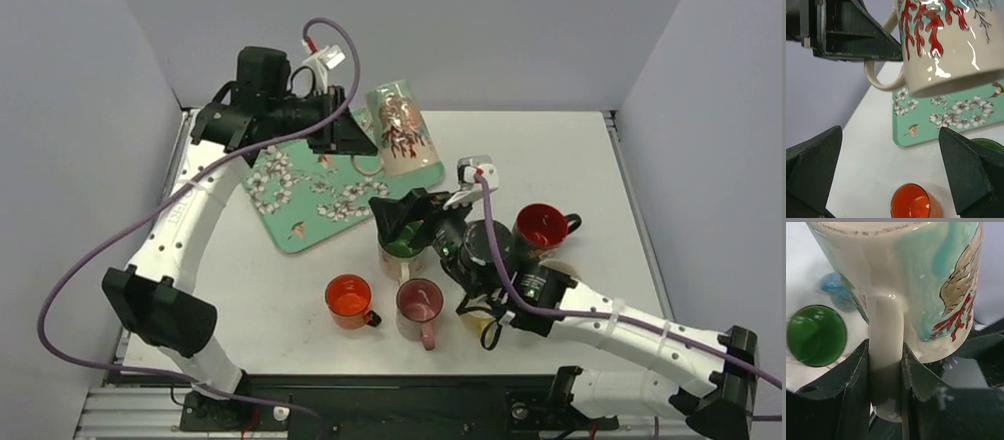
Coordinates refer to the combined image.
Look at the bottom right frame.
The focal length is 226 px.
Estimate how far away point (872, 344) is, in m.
0.116
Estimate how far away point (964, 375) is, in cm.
80.0
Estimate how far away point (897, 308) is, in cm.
11.5
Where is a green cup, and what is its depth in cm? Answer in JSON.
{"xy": [817, 335], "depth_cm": 44.8}
